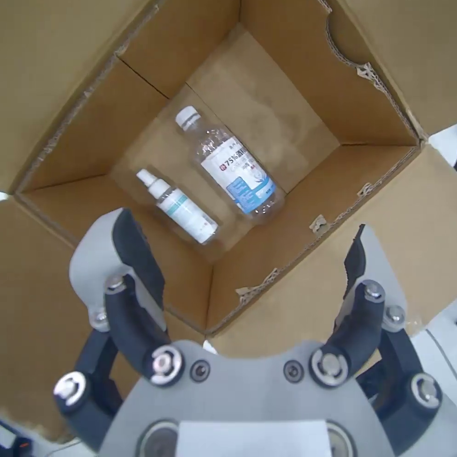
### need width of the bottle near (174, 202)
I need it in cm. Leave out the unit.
3.8

